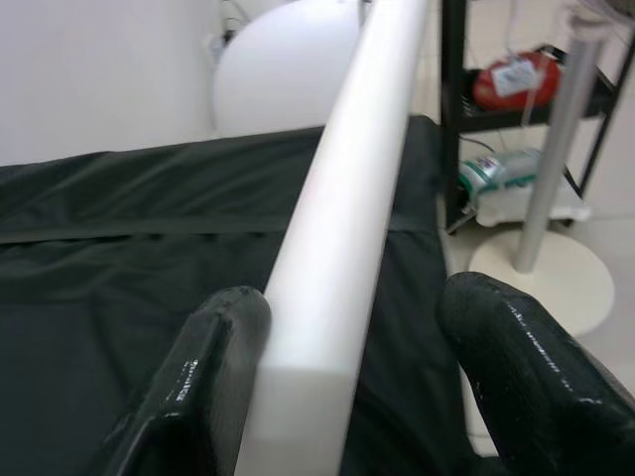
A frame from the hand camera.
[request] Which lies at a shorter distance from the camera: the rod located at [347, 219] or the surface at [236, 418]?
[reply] Going with the surface at [236, 418].
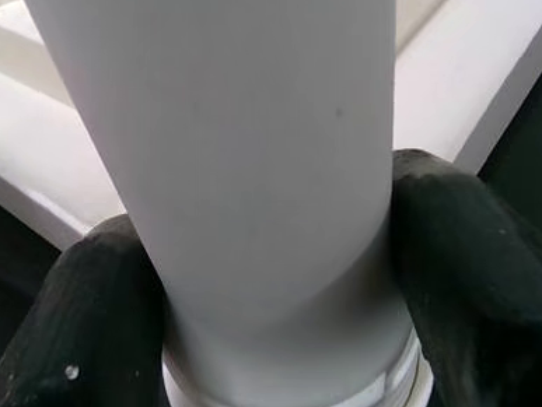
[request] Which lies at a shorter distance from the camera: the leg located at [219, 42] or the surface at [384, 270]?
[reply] Going with the leg located at [219, 42].
